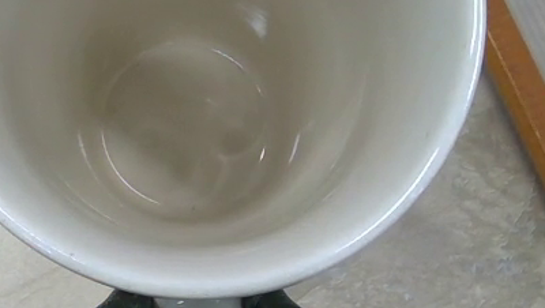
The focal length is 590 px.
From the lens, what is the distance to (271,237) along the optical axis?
10.8 centimetres

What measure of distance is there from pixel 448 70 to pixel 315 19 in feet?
0.19

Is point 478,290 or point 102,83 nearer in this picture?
point 102,83

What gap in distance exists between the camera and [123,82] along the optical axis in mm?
194

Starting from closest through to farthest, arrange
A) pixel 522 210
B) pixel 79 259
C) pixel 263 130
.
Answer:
pixel 79 259 → pixel 263 130 → pixel 522 210

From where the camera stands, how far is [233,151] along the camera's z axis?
20.1 centimetres

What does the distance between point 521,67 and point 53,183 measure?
0.25 m

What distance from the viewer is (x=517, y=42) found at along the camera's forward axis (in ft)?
0.99

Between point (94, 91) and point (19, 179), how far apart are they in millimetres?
89

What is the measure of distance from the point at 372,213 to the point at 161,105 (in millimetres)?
115

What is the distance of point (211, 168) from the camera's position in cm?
20.1

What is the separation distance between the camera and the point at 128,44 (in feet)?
0.60

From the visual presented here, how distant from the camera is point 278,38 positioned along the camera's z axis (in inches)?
6.96

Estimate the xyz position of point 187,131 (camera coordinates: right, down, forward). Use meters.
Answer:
(-0.029, -0.007, 0.199)

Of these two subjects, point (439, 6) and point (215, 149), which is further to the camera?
point (215, 149)

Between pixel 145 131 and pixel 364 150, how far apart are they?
9.0 centimetres

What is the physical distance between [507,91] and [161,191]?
0.599 feet

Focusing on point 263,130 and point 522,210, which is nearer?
point 263,130

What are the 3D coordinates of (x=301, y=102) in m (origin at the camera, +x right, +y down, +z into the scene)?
(0.008, -0.015, 0.180)

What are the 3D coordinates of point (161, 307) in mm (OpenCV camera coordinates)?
(-20, 27, 100)

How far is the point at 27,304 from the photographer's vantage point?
25.2cm

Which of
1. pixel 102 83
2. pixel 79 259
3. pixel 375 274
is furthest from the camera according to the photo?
pixel 375 274

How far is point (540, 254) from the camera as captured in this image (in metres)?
0.31
